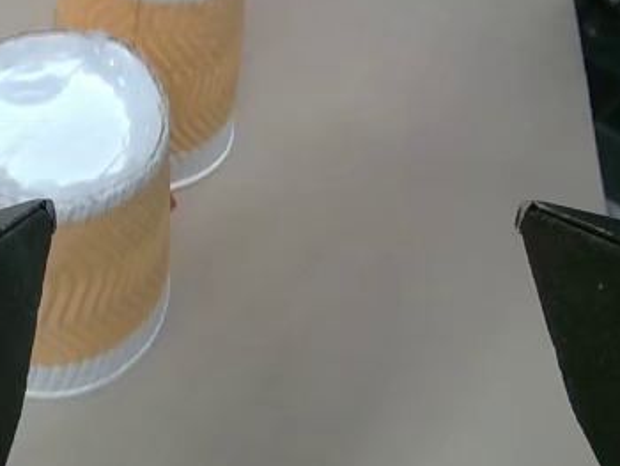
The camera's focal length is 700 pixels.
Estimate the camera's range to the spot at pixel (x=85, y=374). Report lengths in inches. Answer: 8 inches
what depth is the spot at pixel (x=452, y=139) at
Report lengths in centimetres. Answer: 30 centimetres
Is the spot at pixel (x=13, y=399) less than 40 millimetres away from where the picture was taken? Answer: No
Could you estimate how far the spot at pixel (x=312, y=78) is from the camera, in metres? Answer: 0.29 metres
